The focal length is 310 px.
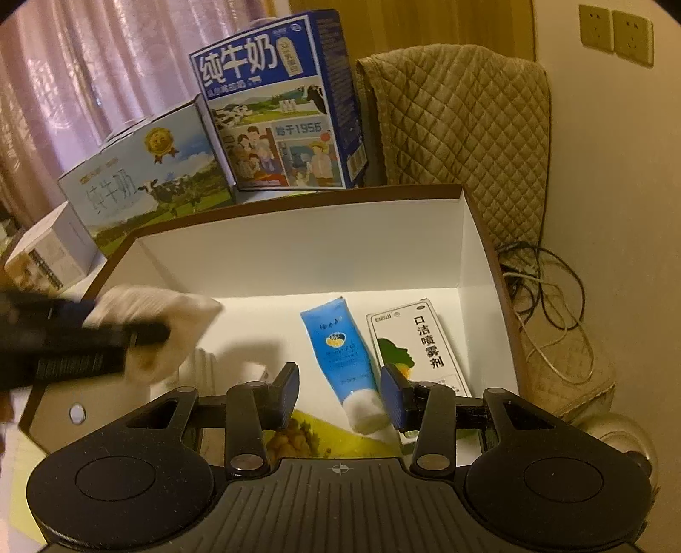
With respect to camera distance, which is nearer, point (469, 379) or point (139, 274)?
point (469, 379)

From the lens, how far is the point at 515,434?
61 millimetres

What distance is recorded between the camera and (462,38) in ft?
1.402

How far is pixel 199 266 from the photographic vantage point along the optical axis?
1.075ft

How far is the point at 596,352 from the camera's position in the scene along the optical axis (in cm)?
51.7

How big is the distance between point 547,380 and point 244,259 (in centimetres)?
58.4

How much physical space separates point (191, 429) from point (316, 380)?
0.202 m

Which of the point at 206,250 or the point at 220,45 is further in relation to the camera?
the point at 220,45

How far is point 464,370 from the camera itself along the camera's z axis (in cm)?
24.5

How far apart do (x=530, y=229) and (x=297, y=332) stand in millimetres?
660

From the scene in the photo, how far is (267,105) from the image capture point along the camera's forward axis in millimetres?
398

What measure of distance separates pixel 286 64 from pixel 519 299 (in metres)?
0.667

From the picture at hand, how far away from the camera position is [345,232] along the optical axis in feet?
0.894

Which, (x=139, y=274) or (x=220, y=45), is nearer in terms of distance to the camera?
(x=139, y=274)

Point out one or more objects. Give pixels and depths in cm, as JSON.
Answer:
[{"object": "yellow-green packet", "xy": [311, 434], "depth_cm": 22.2}, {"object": "green-and-white carton", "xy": [419, 345], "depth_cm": 23.7}, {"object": "quilted cover", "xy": [464, 141], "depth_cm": 52.8}, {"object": "blue tube", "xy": [341, 357], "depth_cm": 26.6}]

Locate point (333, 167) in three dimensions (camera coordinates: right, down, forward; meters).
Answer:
(-0.010, -0.188, 0.449)

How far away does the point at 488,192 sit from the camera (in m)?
0.606

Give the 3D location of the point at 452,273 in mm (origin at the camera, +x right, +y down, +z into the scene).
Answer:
(107, -20, 291)
